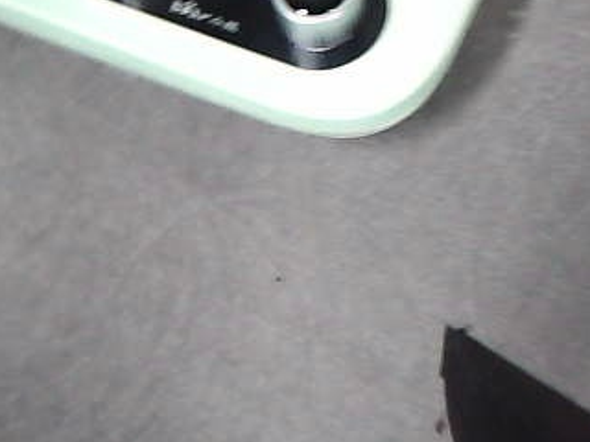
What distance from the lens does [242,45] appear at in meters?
0.31

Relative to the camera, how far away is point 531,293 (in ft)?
1.09

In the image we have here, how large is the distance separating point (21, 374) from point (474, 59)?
0.766 feet

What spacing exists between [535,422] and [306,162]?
263mm

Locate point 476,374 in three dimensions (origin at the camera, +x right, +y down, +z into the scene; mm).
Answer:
(23, 19, 111)

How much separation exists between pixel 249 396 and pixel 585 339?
12.7 centimetres

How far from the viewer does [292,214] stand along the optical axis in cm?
35.0

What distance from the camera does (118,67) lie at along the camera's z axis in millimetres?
350

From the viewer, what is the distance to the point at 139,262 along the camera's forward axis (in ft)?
1.15

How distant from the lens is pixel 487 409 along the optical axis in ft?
0.35

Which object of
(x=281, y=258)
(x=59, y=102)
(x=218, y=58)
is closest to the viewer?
(x=218, y=58)

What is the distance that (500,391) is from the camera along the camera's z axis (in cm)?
10.6

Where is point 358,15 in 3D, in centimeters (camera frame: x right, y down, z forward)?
(2.3, -7.6, 30.4)

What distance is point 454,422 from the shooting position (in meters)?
0.12

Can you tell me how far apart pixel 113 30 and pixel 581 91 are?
192 mm

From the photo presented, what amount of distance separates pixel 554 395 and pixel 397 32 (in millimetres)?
221

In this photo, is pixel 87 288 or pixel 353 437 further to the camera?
pixel 87 288

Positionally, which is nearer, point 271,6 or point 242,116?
point 271,6

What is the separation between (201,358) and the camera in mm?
337

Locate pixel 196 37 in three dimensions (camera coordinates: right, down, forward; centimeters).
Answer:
(-3.8, -7.1, 31.7)

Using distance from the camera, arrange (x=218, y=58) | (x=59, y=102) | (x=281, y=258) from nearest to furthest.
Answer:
(x=218, y=58) → (x=281, y=258) → (x=59, y=102)

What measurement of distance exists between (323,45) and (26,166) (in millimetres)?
154

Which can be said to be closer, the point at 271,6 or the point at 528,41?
the point at 271,6
